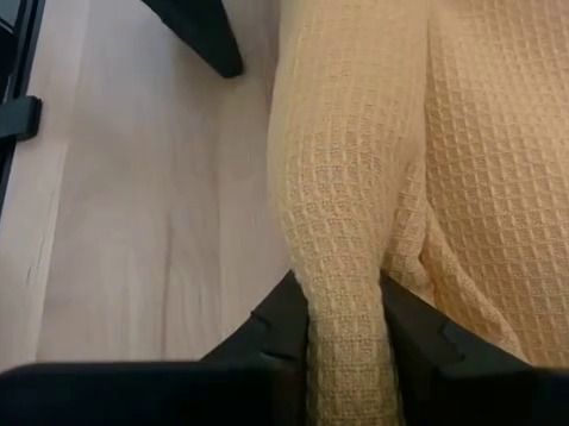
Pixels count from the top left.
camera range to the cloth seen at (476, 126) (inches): 4
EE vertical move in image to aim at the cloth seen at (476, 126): up
